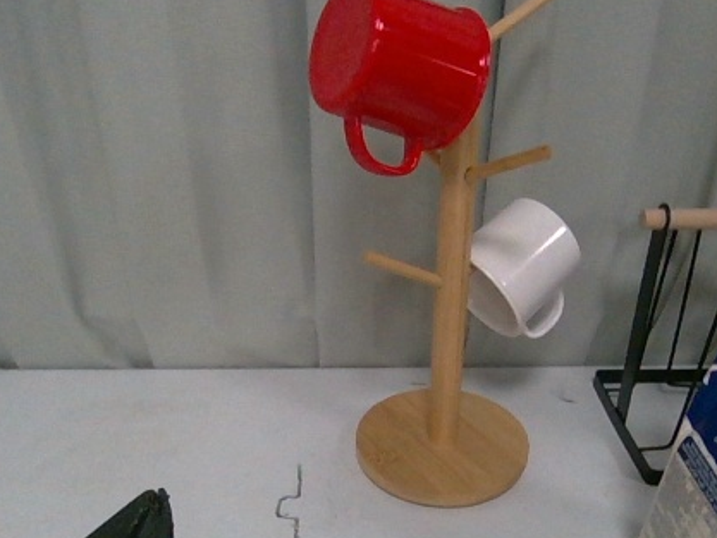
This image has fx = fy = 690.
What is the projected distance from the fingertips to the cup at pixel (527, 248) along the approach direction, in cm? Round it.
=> 33 cm.
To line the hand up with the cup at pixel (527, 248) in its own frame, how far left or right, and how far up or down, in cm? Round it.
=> You'd move 9 cm to the right and 9 cm down.
